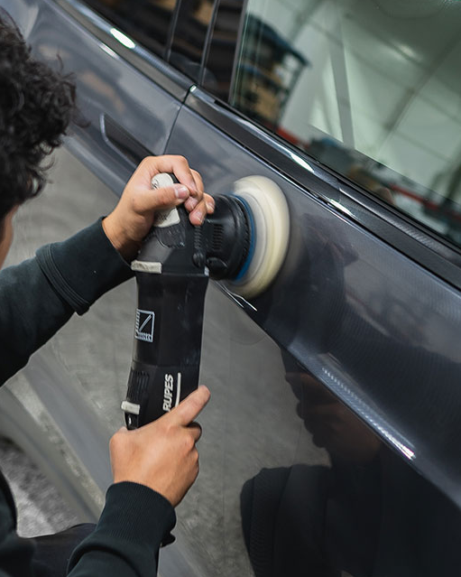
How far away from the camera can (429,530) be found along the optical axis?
95 cm

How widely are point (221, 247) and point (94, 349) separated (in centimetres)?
53

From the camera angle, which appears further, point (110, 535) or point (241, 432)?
point (241, 432)

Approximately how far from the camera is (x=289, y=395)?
114cm

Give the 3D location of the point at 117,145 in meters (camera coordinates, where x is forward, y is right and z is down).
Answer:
(1.47, -0.16, -0.20)

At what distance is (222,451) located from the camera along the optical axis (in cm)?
129

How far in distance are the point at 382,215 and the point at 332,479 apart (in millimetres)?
271

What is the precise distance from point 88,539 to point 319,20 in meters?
0.67

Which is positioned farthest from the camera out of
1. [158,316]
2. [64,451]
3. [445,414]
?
[64,451]

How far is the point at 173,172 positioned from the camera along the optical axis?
1210mm

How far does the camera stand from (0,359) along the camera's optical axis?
1.29 meters

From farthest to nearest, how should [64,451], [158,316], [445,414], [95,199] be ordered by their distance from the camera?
1. [64,451]
2. [95,199]
3. [158,316]
4. [445,414]

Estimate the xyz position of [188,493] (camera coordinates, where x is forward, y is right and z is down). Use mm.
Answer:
(1400, -55, 264)

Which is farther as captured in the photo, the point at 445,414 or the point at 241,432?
the point at 241,432

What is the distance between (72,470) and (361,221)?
0.90m

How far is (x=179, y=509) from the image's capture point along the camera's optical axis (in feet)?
4.73

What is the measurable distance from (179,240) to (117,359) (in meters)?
0.43

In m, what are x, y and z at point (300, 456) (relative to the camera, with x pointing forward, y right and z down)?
(1.13, 0.07, 0.17)

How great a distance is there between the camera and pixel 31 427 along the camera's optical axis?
1.96m

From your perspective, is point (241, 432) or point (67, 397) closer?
point (241, 432)

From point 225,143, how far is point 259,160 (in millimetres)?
74

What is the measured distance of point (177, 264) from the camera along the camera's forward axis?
1134 mm

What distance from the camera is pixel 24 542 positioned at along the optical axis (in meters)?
0.89
